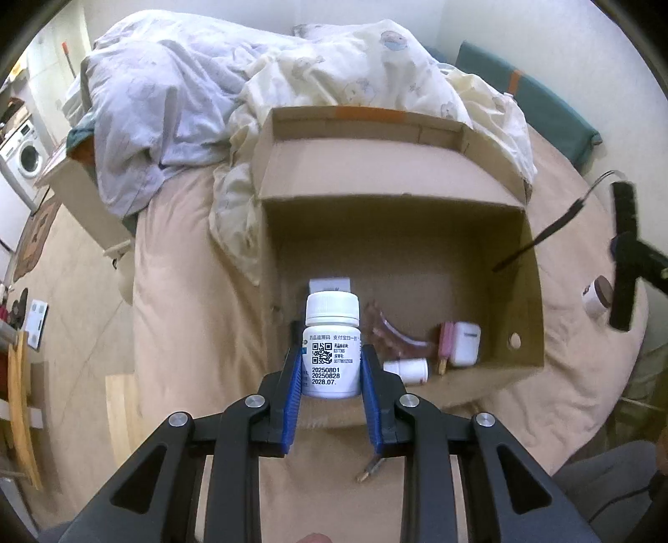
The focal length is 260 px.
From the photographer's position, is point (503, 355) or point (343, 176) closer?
point (343, 176)

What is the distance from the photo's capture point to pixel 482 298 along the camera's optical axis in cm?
30.7

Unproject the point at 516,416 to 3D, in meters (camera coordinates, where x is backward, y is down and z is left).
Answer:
(-0.251, 0.183, -0.255)

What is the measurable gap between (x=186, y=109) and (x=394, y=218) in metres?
0.474

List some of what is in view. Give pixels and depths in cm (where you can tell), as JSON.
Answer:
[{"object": "bedsheet", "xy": [584, 397]}, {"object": "white earbud case", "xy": [465, 342], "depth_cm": 27.6}, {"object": "small white bottle", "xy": [407, 369], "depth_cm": 24.9}, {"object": "cardboard box", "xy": [532, 267], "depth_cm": 22.0}, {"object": "white pill bottle", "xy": [332, 346], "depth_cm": 10.5}, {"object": "brown-lidded jar", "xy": [598, 294]}]

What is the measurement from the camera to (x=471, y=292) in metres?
0.307

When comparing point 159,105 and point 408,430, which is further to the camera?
point 159,105

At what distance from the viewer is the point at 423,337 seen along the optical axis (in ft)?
0.953

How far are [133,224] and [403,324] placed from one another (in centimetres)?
50.1

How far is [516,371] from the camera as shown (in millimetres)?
220

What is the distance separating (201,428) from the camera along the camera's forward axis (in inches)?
2.66

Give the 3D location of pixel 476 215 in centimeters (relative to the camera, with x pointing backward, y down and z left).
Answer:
(-24.4, -7.6, -16.0)

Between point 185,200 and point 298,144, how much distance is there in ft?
0.767

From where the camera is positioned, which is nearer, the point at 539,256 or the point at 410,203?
the point at 410,203

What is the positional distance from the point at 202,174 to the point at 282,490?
0.517 metres

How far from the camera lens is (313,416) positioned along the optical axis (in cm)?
19.1

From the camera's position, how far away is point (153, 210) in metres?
0.366

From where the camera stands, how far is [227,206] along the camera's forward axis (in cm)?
32.2
